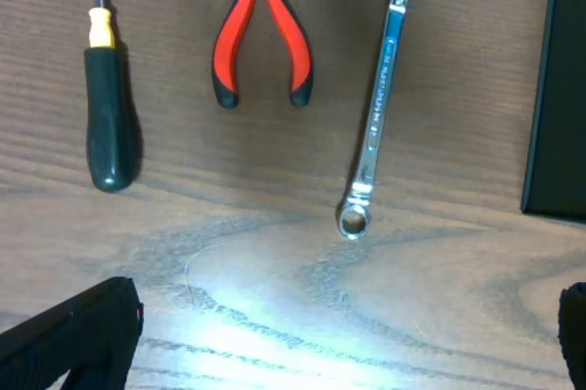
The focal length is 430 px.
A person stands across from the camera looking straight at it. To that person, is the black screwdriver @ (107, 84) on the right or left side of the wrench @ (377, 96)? right
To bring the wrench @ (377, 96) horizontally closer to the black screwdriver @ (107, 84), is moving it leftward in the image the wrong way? no
